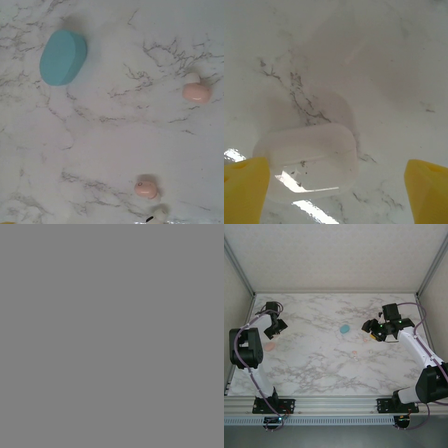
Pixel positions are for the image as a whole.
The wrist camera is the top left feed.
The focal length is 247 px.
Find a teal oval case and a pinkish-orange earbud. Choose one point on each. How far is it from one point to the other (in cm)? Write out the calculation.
Teal oval case: at (63, 57), depth: about 25.0 cm
Pinkish-orange earbud: at (195, 90), depth: about 19.4 cm
Offset in the image plane: about 11.8 cm
Depth offset = 25.0 - 19.4 = 5.6 cm
Straight-line distance = sqrt(offset in the image plane^2 + depth offset^2) = sqrt(11.8^2 + 5.6^2) = 13.1 cm
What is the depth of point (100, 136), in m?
0.273
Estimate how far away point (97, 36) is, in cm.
25.0
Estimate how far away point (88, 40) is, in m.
0.257
